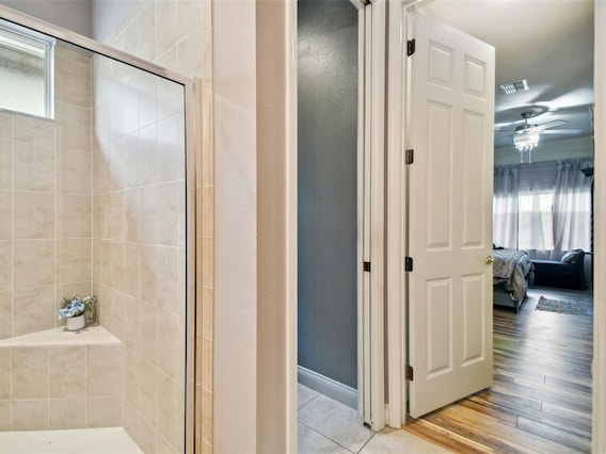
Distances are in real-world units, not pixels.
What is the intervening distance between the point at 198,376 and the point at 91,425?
3.51 ft

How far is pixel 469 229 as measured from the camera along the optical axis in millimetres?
2023

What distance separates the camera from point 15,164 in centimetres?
181

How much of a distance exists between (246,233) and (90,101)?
70.9 inches

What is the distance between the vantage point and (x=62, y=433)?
1.70 metres

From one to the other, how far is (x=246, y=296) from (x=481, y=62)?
2230 mm

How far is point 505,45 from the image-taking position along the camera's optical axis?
301 centimetres

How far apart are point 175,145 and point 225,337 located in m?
0.84

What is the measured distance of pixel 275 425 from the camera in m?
1.14

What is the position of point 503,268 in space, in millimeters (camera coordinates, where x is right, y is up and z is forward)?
(2778, -570, 4286)

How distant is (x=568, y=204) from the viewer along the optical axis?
20.5 feet

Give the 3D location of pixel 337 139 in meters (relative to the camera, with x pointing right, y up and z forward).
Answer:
(0.23, 0.58, 2.01)

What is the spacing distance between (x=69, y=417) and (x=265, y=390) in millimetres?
1435

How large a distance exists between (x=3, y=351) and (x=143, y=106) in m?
1.58

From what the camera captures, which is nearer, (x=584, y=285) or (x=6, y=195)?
(x=6, y=195)

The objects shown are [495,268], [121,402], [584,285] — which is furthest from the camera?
[584,285]

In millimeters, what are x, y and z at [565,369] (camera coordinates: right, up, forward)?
(2127, -1152, 2503)

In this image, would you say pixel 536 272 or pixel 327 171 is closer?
pixel 327 171

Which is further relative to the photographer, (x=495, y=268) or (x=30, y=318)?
(x=495, y=268)

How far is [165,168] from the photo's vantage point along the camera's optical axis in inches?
55.6

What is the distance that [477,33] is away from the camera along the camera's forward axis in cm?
274

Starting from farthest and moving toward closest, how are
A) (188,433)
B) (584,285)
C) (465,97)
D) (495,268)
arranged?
(584,285)
(495,268)
(465,97)
(188,433)

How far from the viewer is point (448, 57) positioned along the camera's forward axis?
1.94 m
